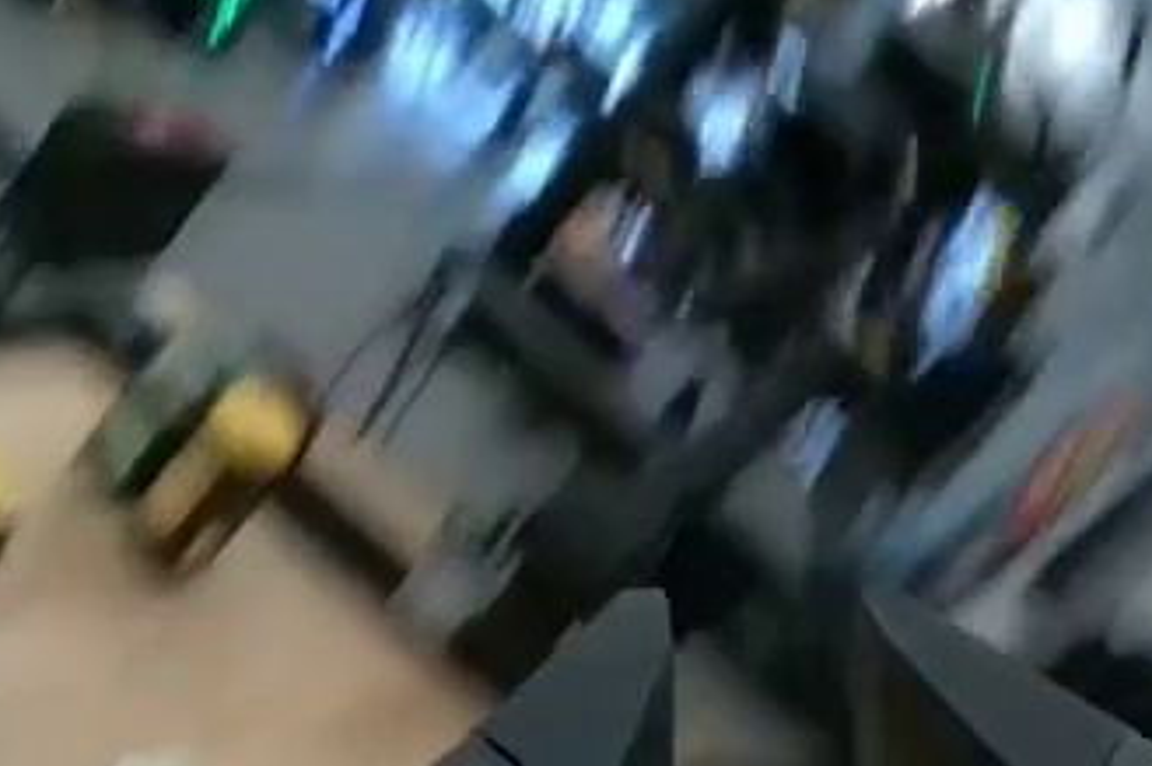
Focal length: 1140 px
[request] Is the yellow-lidded spice jar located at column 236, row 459 lost if only the left half of the frame is kept? Format: JSON
[reply] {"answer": "no"}
[request] Does hugging the right side of the frame give less or more clearance from the yellow-lidded spice jar than hugging the left side? Format: JSON
[reply] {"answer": "more"}
